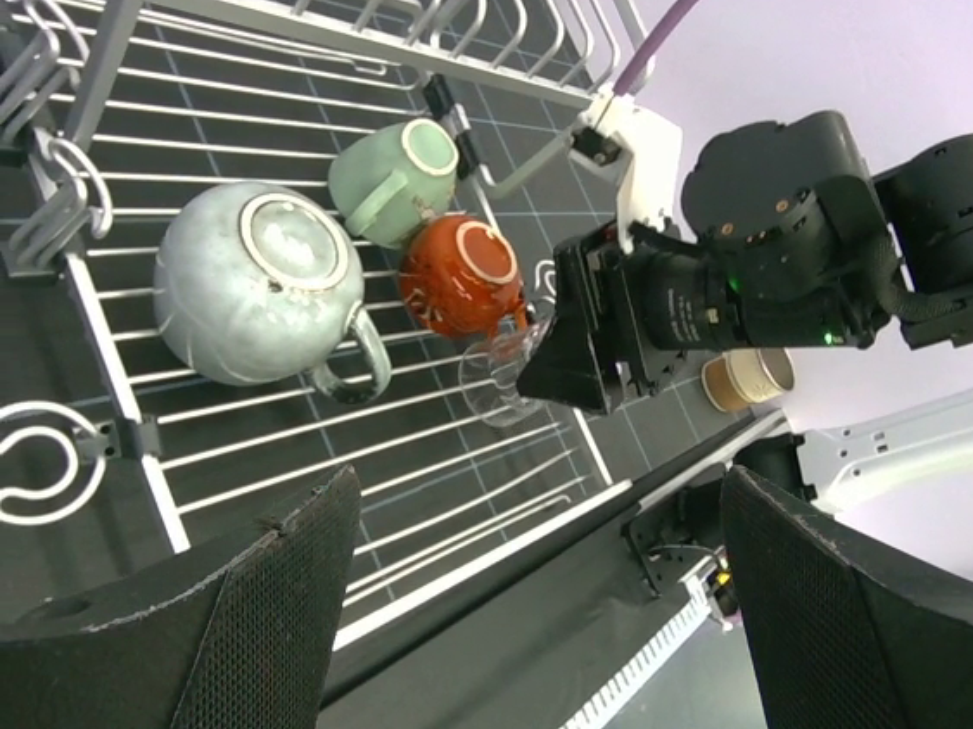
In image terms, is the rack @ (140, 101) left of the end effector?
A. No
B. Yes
B. Yes
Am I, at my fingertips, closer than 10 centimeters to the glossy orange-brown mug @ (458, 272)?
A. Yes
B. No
B. No
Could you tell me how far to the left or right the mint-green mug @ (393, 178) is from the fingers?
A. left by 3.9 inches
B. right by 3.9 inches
A. left by 3.9 inches
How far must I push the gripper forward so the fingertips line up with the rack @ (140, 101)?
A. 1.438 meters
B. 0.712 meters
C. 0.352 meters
C. 0.352 meters
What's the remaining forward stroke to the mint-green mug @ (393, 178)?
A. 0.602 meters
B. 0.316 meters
B. 0.316 meters
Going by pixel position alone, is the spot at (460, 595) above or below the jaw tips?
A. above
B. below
B. below
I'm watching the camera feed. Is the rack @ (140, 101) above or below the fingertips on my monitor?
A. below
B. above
B. above
